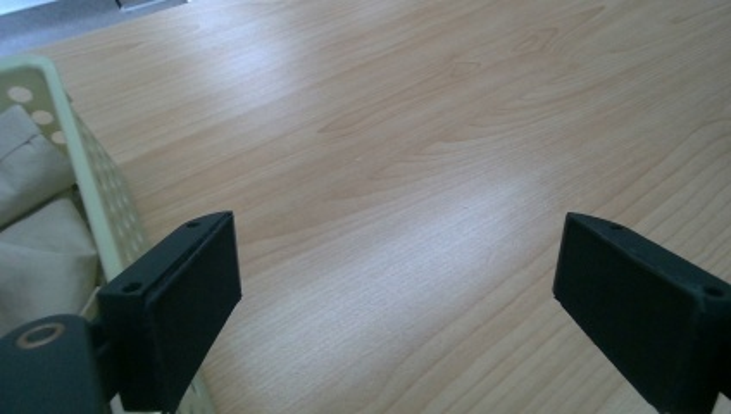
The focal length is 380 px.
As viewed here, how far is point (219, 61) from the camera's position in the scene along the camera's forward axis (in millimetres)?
314

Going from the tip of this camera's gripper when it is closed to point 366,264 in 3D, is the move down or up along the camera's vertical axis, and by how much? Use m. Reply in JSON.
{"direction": "down", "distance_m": 0.027}

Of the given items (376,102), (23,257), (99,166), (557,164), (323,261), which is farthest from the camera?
(376,102)

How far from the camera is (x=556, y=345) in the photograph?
20.1 cm

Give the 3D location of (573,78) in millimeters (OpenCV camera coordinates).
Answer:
(176, -109, 315)

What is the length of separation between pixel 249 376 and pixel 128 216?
10.6cm

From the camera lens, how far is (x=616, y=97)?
30.4cm

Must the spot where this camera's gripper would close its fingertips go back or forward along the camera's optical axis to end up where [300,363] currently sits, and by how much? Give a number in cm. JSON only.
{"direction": "forward", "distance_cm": 8.0}

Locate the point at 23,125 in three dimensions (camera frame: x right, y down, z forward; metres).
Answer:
(-0.175, -0.042, 0.190)

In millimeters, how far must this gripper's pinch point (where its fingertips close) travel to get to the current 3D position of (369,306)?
108

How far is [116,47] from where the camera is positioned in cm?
32.1

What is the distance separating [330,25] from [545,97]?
0.200 m

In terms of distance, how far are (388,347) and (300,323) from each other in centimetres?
4.9

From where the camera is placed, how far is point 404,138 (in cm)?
27.5

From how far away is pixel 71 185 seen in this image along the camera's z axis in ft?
0.686

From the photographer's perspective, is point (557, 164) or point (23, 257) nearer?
point (23, 257)

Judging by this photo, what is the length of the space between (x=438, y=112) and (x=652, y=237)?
0.165m

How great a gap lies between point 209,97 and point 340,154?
11.8 centimetres

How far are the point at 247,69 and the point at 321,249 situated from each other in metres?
0.177

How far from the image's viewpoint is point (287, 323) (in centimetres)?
20.4

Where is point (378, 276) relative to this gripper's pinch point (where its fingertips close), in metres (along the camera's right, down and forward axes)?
(-0.002, 0.033, 0.106)

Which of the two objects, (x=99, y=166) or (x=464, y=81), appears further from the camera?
(x=464, y=81)

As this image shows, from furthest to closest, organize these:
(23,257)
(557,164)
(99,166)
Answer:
(557,164) > (99,166) > (23,257)

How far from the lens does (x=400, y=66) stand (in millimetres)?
316

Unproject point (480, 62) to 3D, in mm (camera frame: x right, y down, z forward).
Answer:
(99, -124, 322)

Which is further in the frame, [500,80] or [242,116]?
[500,80]

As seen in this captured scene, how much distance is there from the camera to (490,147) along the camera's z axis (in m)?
0.272
